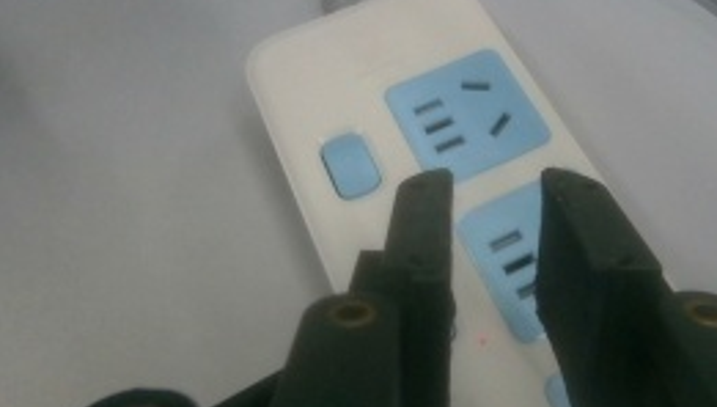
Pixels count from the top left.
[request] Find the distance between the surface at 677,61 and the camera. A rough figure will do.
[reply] Looks like 7 in.
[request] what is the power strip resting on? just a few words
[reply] a plain grey surface
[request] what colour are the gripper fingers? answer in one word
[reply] black
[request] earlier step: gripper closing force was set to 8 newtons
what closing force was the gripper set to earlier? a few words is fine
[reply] 8 newtons
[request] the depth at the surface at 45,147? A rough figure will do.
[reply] I'd estimate 8 in.
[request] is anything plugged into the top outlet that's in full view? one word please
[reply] no
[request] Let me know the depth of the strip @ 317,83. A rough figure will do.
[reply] Roughly 6 in.
